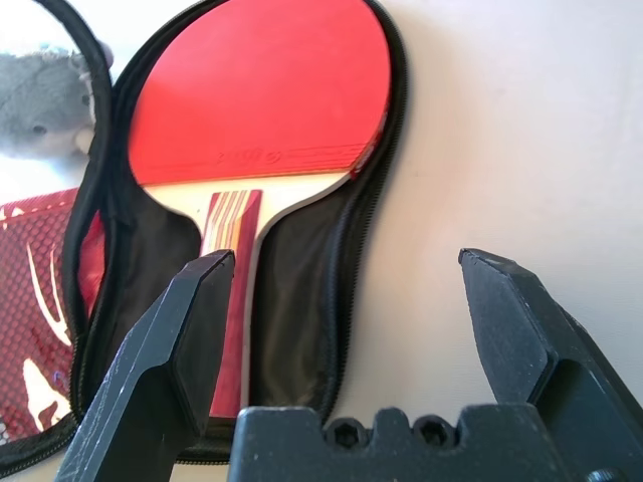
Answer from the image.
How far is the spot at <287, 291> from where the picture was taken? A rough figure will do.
17 cm
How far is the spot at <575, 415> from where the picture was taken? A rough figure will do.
8 cm
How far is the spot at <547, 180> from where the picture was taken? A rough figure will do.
17 cm
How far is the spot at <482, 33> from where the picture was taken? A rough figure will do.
21 cm
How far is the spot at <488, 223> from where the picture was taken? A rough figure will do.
17 cm
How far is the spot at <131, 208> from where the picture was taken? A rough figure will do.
21 cm
